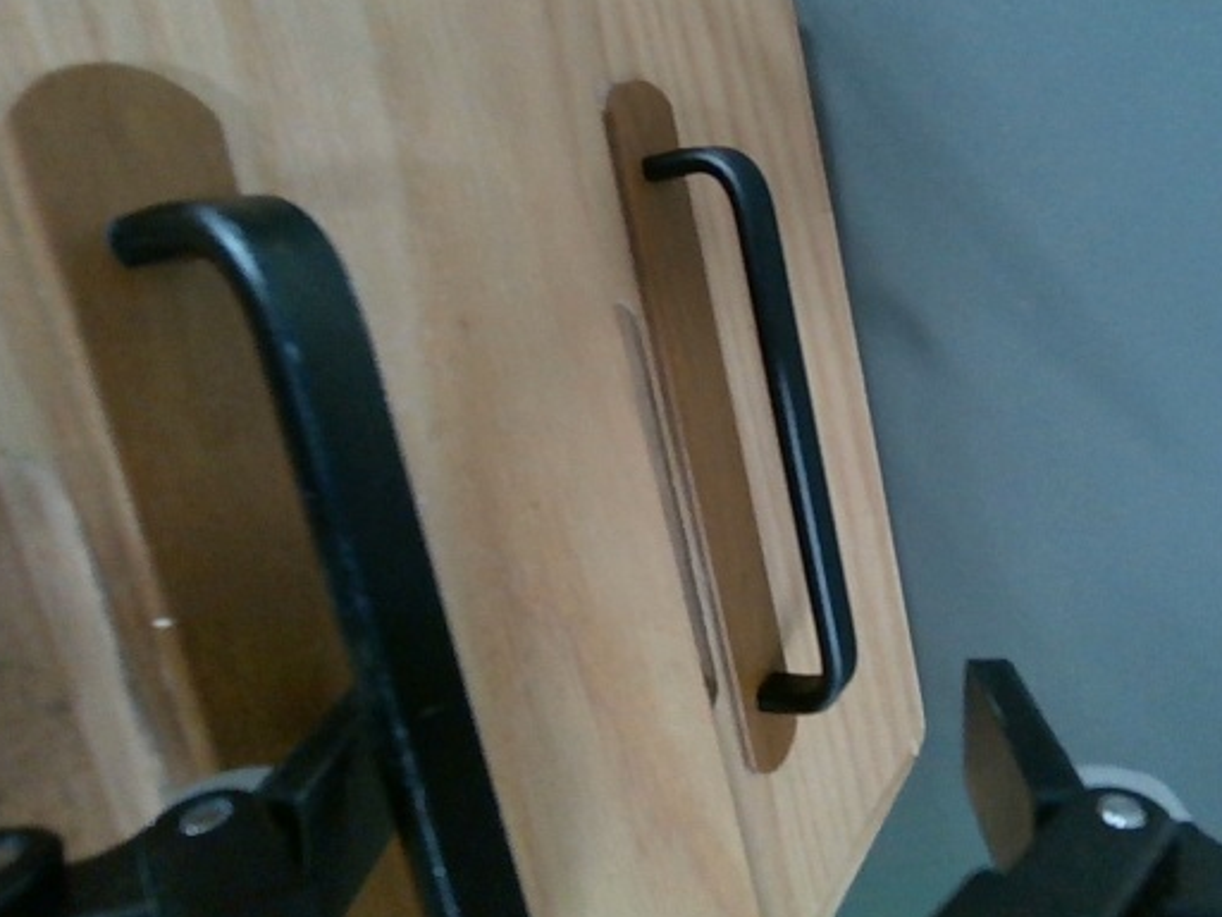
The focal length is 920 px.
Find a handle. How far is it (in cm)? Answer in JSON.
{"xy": [282, 268], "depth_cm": 11.0}
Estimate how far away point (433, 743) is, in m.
0.118
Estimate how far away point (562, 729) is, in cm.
18.9
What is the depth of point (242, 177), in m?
0.140
